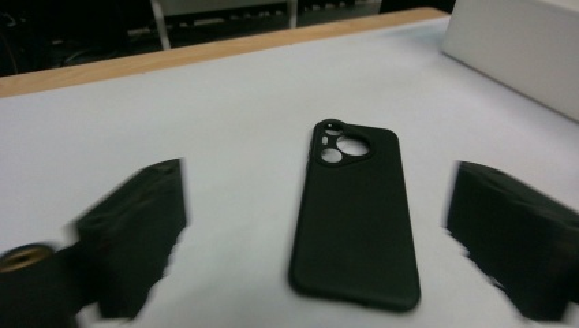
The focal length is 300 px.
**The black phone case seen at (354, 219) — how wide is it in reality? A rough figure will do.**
About 8cm.

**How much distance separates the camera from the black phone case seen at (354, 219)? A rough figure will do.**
About 21cm.

